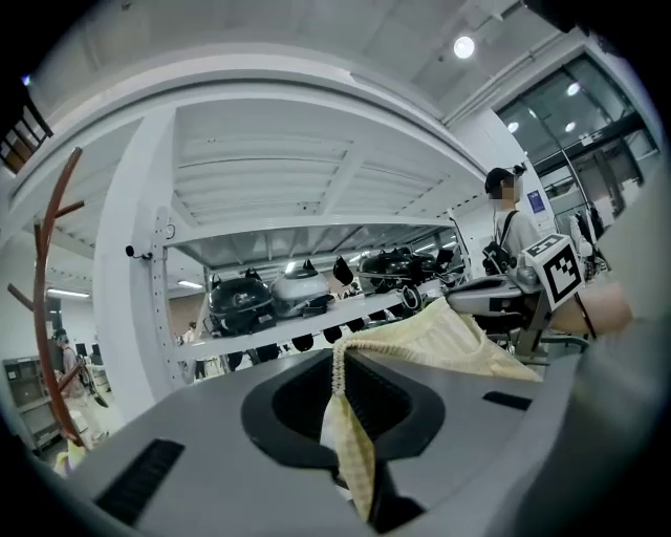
Q: Tell me the distance from the camera to the spot at pixel (x=254, y=168). Measure in cm. Round it.
A: 138 cm
Q: From the spot at pixel (x=317, y=168), how far is the spot at pixel (x=304, y=232) (cm)? Round it.
A: 135 cm
Q: Is it the spot at pixel (x=342, y=157) or the spot at pixel (x=475, y=250) that's farther from the camera?
A: the spot at pixel (x=475, y=250)
Q: Nearer to camera: the spot at pixel (x=244, y=284), or the spot at pixel (x=304, y=232)?
A: the spot at pixel (x=244, y=284)
Q: What's the z-distance of the spot at pixel (x=430, y=282) from the camera (cm)? Round it.
A: 90 cm
Q: Where along the depth axis is the spot at pixel (x=317, y=168), counting from the camera (cm)? Round it.
A: 165 cm
